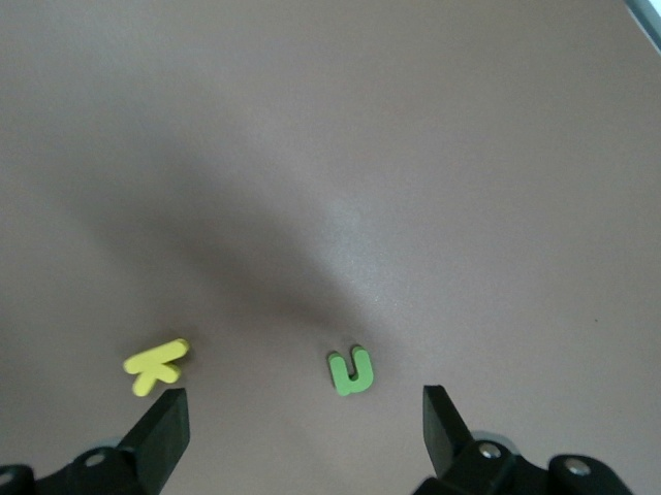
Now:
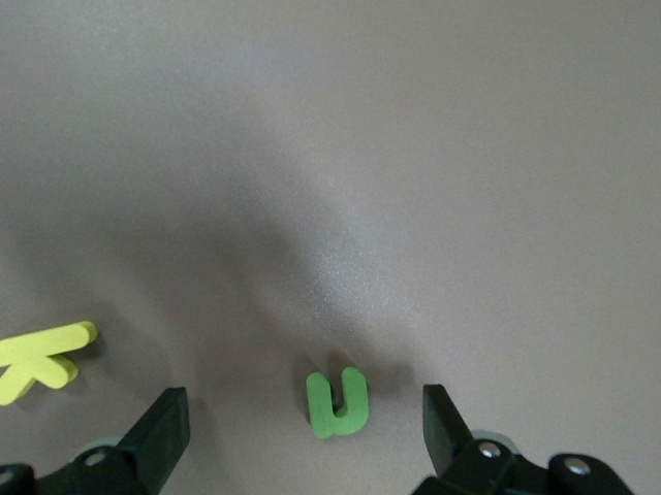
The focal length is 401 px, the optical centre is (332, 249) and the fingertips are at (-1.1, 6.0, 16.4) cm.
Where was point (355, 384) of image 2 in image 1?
[362, 358]
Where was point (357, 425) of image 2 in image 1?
[367, 384]
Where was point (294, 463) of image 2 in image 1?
[328, 415]
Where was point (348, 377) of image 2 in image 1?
[357, 354]
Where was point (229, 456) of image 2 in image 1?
[284, 413]
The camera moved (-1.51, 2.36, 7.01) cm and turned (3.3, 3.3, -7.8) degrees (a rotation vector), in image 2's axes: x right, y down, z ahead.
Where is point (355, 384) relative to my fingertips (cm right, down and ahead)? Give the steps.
Match in image 1: (362, 358)
Lens distortion: small
Corrected for the turn = (362, 358) rotated by (-3.3, -3.3, 7.8) degrees = (322, 385)
Parallax in x = 322 − 355 = -33 px
Pixels from centre = 322 − 332 = -10 px
Depth = (focal length × move right − pixels from centre × move ahead) ÷ parallax = (401 × (-1.51) − (-10) × 7.01) ÷ (-33) = (-605.51 − (-70.1)) ÷ (-33) = -535.41 ÷ (-33) = 16.2 cm
Right of the camera = (x − centre x) × depth ÷ focal length = (355 − 332) × 16.2 ÷ 401 = 0.9 cm
Down from the camera = (y − centre y) × depth ÷ focal length = (384 − 249) × 16.2 ÷ 401 = 5.5 cm
Offset = (right, down, depth) − fingertips = (0.9, 5.5, 16.2) − (-1.1, 6.0, 16.4) = (2.0, -0.5, -0.2) cm
If I closed now, would that point be between the fingertips? maybe
